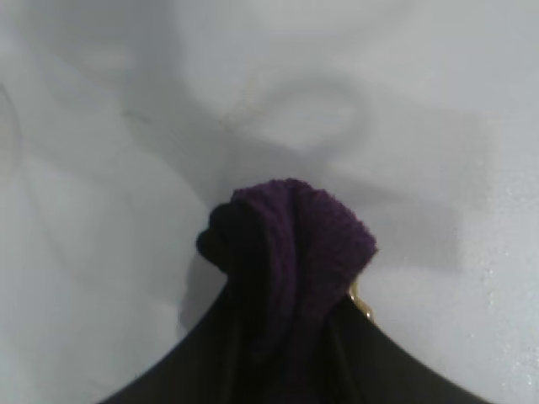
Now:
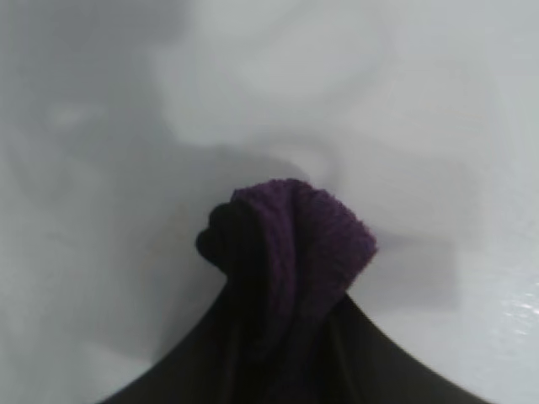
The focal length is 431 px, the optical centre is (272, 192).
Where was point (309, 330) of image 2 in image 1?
on the gripper
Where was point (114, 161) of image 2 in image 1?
[212, 50]
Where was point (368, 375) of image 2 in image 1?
on the gripper
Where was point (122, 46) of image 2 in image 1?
out of view
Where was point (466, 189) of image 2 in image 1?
out of view
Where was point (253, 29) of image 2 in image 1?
out of view
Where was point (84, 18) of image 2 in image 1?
out of view
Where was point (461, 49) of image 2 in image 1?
out of view
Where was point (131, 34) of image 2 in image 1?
out of view
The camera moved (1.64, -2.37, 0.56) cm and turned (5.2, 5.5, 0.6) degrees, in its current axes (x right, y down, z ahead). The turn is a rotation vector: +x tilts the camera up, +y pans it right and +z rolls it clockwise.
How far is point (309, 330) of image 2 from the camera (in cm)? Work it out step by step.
In image 1: it moves with the camera, so can't triangulate
Depth by eye ≈ 9.3 cm
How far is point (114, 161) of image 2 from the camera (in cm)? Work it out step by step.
In image 1: (212, 50)
Lens distortion: small
Corrected for the turn = (212, 50) rotated by (-5.2, -5.5, -0.6) degrees = (170, 91)
Disparity in y = 91 − 161 = -70 px
Pixels from centre = 91 − 192 = -101 px
Depth = (focal length × move down − pixels from centre × move ahead) / disparity = (431 × (-2.37) − (-101) × 0.56) / (-70) = (-1021.47 − (-56.56)) / (-70) = -964.91 / (-70) = 13.8 cm
